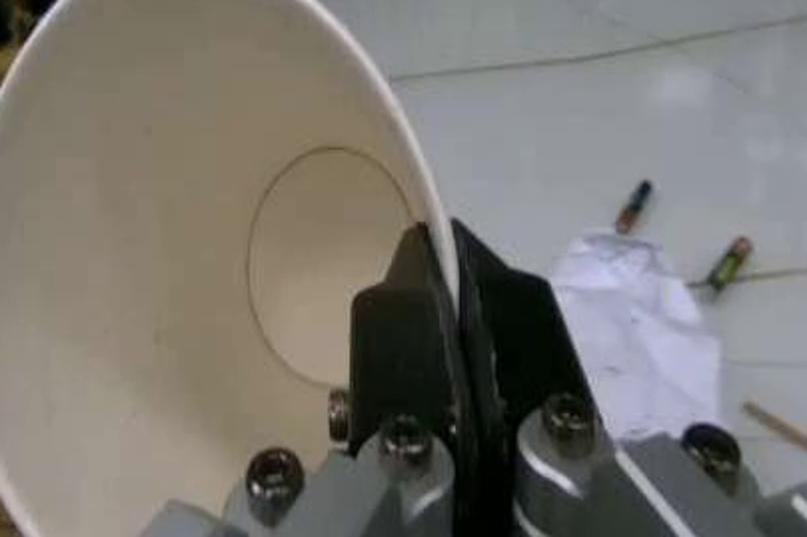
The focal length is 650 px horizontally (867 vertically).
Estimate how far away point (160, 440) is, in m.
0.179
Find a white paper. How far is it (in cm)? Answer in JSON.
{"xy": [648, 352], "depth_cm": 33.5}
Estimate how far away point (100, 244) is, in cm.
17.3
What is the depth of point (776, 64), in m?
0.558
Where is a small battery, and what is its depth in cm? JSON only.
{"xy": [742, 248], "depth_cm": 40.9}
